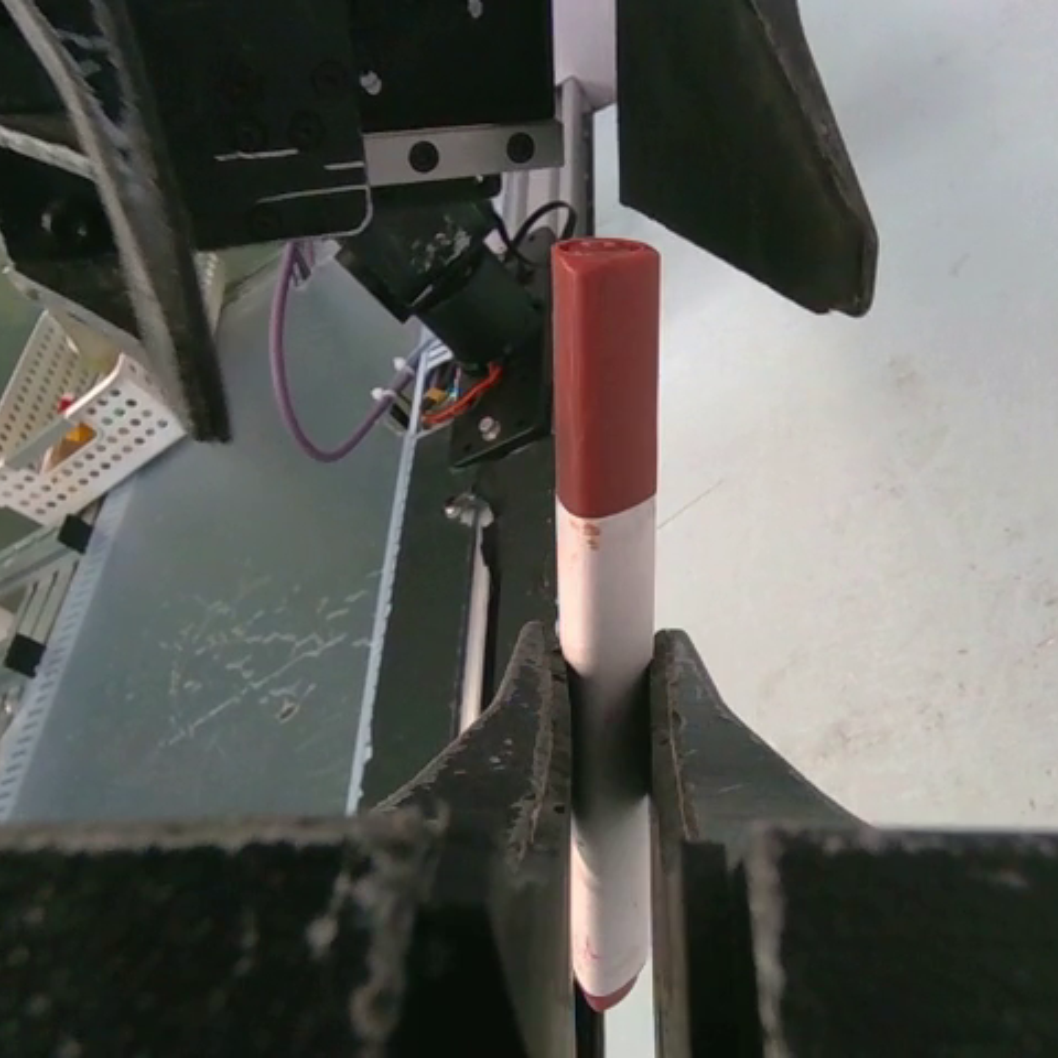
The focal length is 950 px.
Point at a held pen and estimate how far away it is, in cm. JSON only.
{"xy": [602, 607], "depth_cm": 11.7}
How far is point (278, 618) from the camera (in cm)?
60.0
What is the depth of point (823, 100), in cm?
13.5
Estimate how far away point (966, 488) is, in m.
0.387
